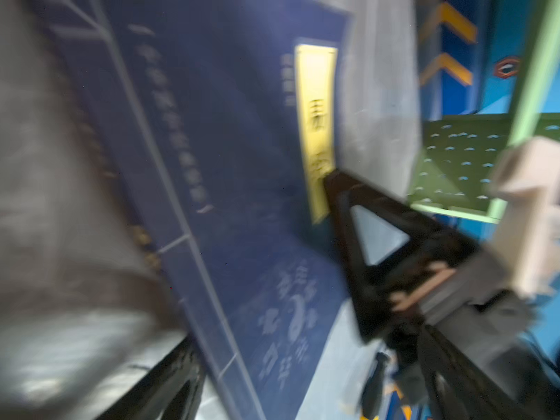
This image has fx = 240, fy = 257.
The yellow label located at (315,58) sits 130 mm from the gripper's fingertips.
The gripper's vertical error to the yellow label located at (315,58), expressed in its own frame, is 97 mm up.
